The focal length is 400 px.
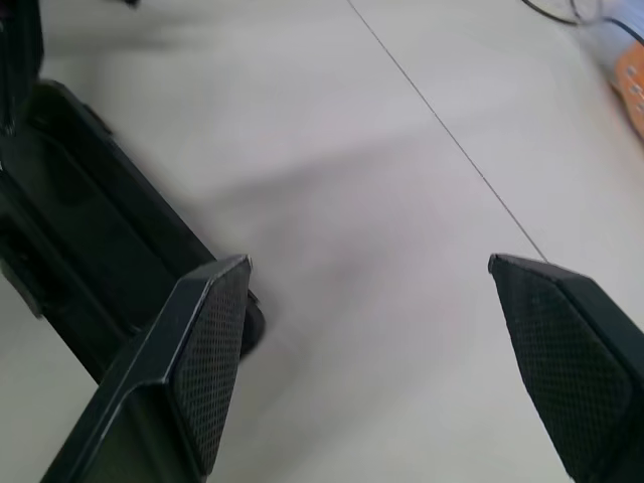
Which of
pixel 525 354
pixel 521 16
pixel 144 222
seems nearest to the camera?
pixel 525 354

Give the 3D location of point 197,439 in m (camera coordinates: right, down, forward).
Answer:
(-0.020, 0.033, 0.065)

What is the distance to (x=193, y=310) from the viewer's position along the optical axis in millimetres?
68

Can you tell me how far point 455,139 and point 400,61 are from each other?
94mm

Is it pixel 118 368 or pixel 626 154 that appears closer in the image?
pixel 118 368

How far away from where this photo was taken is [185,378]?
2.41 inches

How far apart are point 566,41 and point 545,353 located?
21.83 inches

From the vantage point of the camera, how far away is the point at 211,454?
7.2 cm

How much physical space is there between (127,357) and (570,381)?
0.244 feet

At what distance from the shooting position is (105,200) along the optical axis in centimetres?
21.8

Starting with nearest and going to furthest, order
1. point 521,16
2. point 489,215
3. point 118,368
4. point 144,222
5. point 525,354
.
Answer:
point 118,368, point 525,354, point 144,222, point 489,215, point 521,16

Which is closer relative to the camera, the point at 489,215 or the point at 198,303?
the point at 198,303

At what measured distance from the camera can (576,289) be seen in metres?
0.071

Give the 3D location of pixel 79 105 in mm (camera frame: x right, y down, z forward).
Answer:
(-142, -82, 236)

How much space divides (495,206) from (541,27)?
31.2 centimetres

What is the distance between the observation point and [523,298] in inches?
3.35

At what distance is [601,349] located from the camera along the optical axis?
0.201 feet

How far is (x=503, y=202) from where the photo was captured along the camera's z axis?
0.338 m

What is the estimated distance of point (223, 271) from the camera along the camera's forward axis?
83mm

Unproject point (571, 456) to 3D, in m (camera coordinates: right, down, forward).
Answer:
(0.045, 0.039, 0.070)

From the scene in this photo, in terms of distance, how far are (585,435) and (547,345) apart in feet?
0.052

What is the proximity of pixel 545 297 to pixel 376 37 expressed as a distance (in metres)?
0.370

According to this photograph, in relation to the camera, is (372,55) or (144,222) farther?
(372,55)
